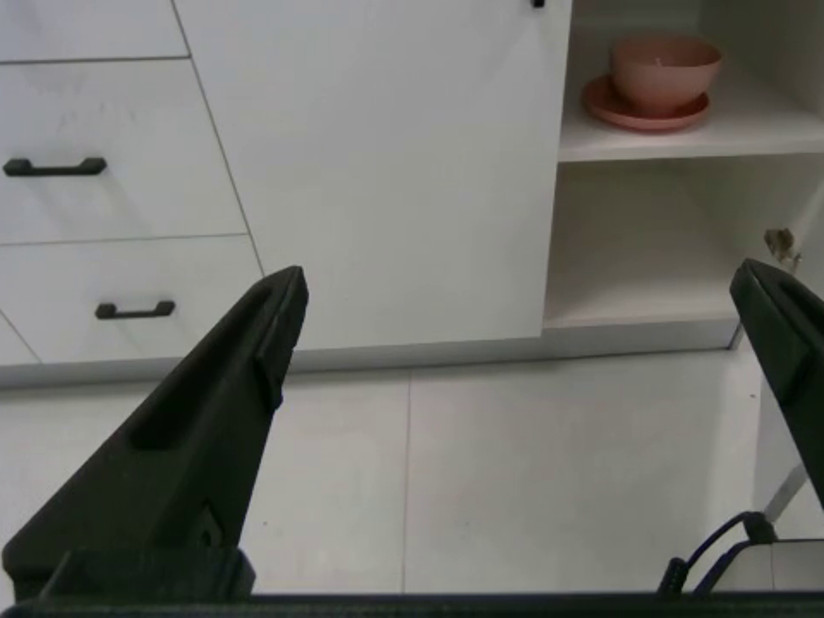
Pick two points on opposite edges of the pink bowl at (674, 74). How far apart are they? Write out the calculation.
Actual size ~ 12.7 cm
Edges: (613, 74), (714, 74)
Apparent size = 714 - 613 = 101 px
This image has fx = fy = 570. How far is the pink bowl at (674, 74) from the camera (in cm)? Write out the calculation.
Depth = focal length * actual size / apparent size = 570 * 12.7 / 101 = 71.7 cm
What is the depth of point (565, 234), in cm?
102.1
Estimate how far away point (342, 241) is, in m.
0.730
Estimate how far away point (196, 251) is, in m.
0.724
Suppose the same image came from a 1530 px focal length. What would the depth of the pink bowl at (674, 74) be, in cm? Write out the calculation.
Depth = focal length * actual size / apparent size = 1530 * 12.7 / 101 = 192.4 cm
